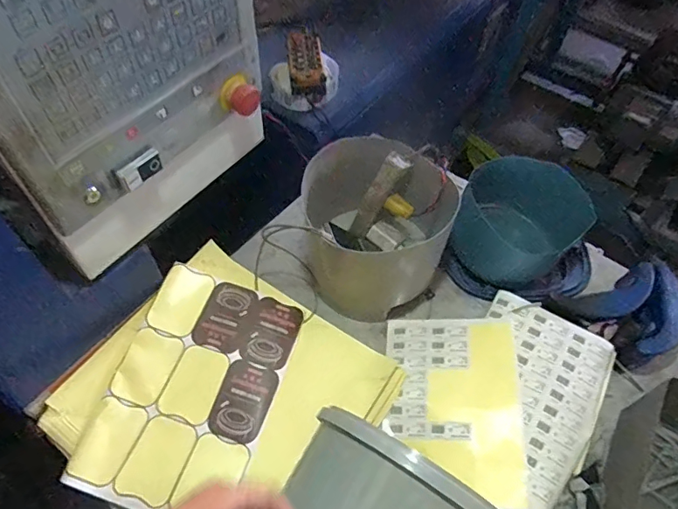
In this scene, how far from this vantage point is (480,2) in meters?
1.494

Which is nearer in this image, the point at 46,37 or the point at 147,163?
the point at 46,37

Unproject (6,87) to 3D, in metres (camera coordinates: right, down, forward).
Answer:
(-0.271, -0.136, 0.398)

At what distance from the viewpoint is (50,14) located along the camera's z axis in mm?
416

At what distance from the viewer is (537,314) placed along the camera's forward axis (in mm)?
750

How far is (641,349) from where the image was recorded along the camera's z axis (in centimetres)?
73.2

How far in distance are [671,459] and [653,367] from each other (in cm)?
14.5

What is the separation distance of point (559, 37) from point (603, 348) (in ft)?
6.222

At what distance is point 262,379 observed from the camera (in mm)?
712

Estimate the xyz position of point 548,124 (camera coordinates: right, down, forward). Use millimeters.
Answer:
(835, -517, 1947)

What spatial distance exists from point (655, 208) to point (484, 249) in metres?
1.100

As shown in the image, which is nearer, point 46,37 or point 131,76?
point 46,37

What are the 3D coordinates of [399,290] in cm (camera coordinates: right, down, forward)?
(9.1, 5.4, 72.8)

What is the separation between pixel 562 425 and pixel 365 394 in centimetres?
27.0

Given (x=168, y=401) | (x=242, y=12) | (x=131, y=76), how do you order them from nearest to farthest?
(x=131, y=76) → (x=242, y=12) → (x=168, y=401)

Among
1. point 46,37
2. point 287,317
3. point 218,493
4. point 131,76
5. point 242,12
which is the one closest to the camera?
point 218,493

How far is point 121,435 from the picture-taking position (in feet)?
2.168

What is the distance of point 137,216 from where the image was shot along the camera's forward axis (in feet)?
2.045

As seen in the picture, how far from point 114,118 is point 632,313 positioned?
77.1cm

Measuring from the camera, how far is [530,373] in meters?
0.703

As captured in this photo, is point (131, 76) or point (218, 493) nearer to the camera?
point (218, 493)

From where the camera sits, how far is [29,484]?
689 mm

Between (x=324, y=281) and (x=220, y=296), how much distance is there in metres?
0.165
